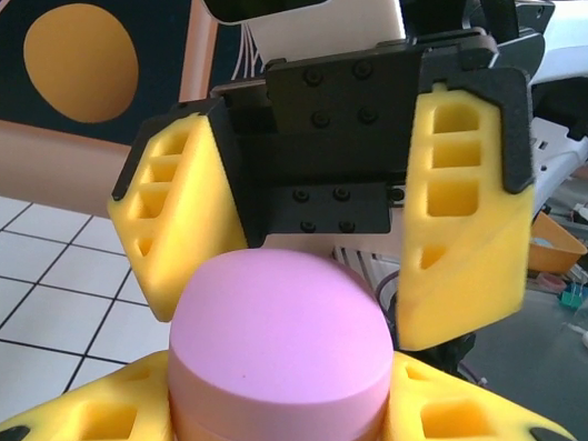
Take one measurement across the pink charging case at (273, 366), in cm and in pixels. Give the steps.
Physical size ≈ 3.7 cm
Opposite edges: (168, 366), (390, 366)
Apparent size = 390 - 168 = 222 px
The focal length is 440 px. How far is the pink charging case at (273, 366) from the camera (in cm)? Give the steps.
Depth = focal length * physical size / apparent size = 440 * 3.7 / 222 = 7.3 cm
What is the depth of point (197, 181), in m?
0.13
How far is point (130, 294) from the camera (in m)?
0.57
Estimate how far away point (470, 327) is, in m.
0.10
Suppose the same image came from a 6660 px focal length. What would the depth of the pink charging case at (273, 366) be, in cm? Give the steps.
Depth = focal length * physical size / apparent size = 6660 * 3.7 / 222 = 111.0 cm
